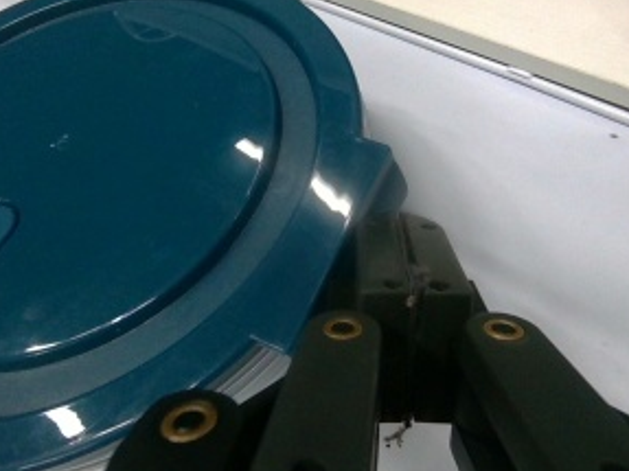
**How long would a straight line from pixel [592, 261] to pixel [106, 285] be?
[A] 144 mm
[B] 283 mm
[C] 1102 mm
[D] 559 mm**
A

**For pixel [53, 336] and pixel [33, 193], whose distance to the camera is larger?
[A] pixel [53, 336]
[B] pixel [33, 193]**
B

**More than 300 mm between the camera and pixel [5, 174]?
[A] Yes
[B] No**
B

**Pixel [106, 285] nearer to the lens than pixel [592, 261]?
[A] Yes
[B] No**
A

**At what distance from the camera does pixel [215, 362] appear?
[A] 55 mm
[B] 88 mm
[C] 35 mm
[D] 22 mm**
B

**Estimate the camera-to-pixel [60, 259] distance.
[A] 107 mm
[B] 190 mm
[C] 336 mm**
A

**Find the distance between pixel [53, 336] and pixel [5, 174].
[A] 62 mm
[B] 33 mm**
A

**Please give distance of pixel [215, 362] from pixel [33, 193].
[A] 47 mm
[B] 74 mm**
B

